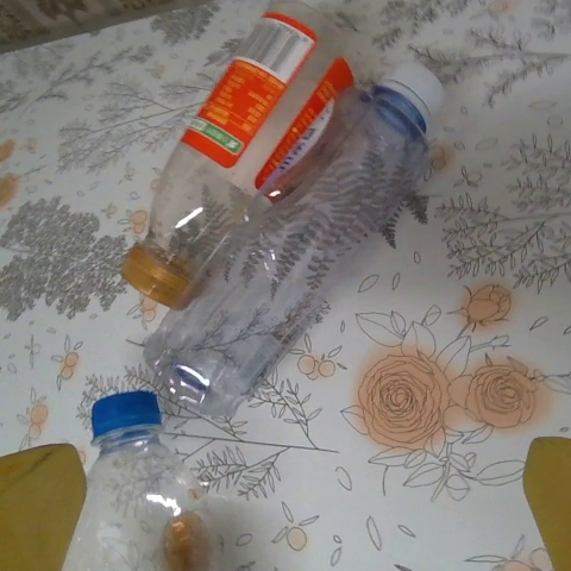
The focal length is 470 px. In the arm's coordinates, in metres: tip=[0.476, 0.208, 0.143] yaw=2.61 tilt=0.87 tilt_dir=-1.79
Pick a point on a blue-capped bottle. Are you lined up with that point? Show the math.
Blue-capped bottle: pixel (133, 477)
Spot straight below the gripper: (399, 465)
Error right in the picture ≈ -0.112 m
Error up in the picture ≈ -0.003 m
Picture right, in the arm's axes = (cos(yaw), sin(yaw)) = (cos(2.61), sin(2.61)) = (-0.862, 0.507)
Picture up, in the arm's axes = (-sin(yaw), cos(yaw)) = (-0.507, -0.862)
Move = error right × picture right + error up × picture up = -0.112 × (-0.862, 0.507) + (-0.003) × (-0.507, -0.862) = (0.098, -0.054) m
Target = tip + move = (0.476, 0.208) + (0.098, -0.054) = (0.574, 0.154) m
Distance to move = √(0.098² + (-0.054)²) = 0.112 m
Lined up (within 0.02 m)? 0.112 ≥ 0.02, so no
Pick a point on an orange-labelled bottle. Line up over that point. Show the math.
Orange-labelled bottle: pixel (259, 89)
Spot straight below the gripper: (399, 465)
Error right in the picture ≈ -0.038 m
Error up in the picture ≈ 0.161 m
Picture right, in the arm's axes = (cos(yaw), sin(yaw)) = (cos(2.61), sin(2.61)) = (-0.862, 0.507)
Picture up, in the arm's axes = (-sin(yaw), cos(yaw)) = (-0.507, -0.862)
Move = error right × picture right + error up × picture up = -0.038 × (-0.862, 0.507) + 0.161 × (-0.507, -0.862) = (-0.049, -0.158) m
Target = tip + move = (0.476, 0.208) + (-0.049, -0.158) = (0.427, 0.050) m
Distance to move = √((-0.049)² + (-0.158)²) = 0.165 m
Lined up before moving (within 0.02 m)? 0.165 ≥ 0.02, so no
